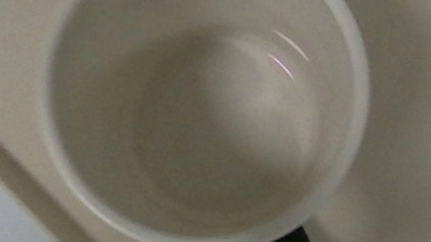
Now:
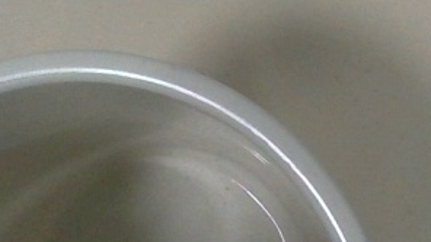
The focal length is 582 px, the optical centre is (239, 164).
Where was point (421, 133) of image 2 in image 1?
[408, 51]
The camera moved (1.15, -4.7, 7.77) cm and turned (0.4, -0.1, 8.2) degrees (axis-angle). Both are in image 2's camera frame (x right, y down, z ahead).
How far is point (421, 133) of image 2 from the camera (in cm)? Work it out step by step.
In image 1: (408, 51)
Lens distortion: small
Without the rotation = (408, 51) rotated by (-0.4, 0.1, -8.2) degrees = (391, 32)
Disparity in y = 32 - 133 = -101 px
Pixels from centre = 32 - 164 = -132 px
Depth = (focal length * move down - pixels from centre * move ahead) / disparity = (582 * (-4.7) - (-132) * 7.77) / (-101) = (-2735.4 - (-1025.64)) / (-101) = -1709.76 / (-101) = 16.9 cm
